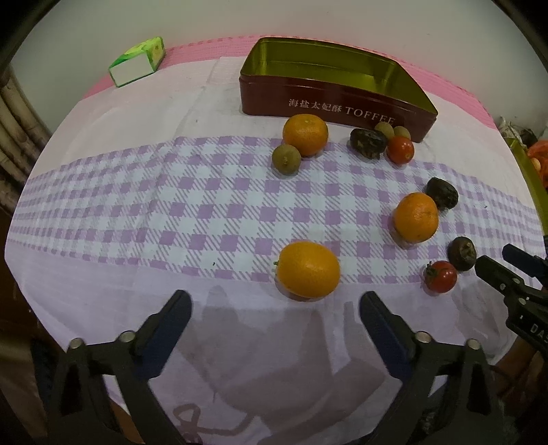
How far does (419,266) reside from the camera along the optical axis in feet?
0.488

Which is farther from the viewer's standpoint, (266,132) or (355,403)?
(266,132)

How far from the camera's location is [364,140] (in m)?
0.171

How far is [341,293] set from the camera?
14.0 centimetres

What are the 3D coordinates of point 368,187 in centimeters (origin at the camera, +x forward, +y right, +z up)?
(17.5, 8.5, 4.0)

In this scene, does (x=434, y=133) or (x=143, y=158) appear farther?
(x=434, y=133)

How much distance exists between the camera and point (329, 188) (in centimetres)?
17.3

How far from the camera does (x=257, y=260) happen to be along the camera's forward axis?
0.149m

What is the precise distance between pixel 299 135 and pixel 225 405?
218 millimetres

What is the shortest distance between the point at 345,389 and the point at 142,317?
15.8 cm

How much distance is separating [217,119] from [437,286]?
10.55 inches

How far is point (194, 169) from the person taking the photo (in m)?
0.178

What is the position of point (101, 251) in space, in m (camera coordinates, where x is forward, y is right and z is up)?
(0.147, -0.161, -0.018)

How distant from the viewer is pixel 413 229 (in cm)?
13.6

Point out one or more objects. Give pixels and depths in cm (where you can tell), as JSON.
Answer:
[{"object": "red toffee tin", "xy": [329, 99], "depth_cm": 17.7}, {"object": "purple checked band", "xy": [137, 209]}]

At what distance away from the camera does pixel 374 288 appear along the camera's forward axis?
0.142 metres

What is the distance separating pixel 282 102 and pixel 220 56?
0.253 metres

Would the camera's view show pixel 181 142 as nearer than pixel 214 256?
No
